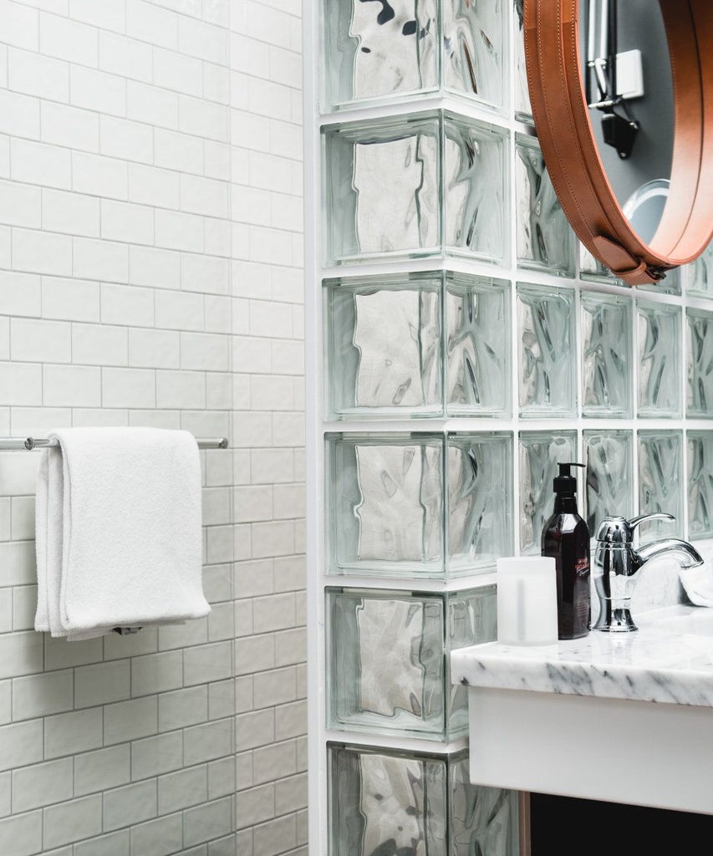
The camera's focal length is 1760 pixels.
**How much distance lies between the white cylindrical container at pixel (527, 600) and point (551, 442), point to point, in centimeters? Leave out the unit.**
26.8

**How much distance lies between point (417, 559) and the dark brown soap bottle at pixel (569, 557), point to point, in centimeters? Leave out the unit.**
19.3

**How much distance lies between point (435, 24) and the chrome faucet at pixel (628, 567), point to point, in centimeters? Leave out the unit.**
70.8

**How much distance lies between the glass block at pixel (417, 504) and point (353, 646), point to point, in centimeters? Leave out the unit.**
19.7

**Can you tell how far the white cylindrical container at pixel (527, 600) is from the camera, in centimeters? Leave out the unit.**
208.0

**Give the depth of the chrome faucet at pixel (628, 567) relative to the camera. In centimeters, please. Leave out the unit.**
220.6

